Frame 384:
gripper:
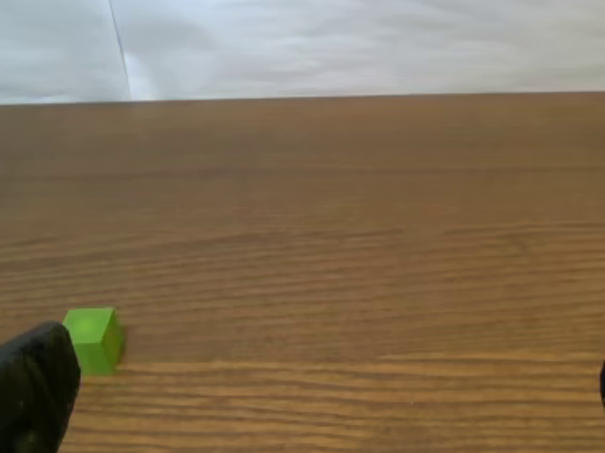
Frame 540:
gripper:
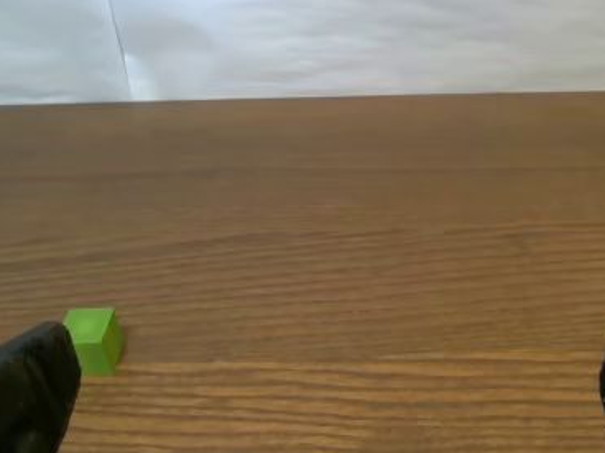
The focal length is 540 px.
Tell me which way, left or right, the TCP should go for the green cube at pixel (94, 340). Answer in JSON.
{"result": "left"}
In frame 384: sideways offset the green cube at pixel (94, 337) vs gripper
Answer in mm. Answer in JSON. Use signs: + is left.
{"left_mm": 136}
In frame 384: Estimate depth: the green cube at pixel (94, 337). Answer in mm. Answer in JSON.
{"result_mm": 296}
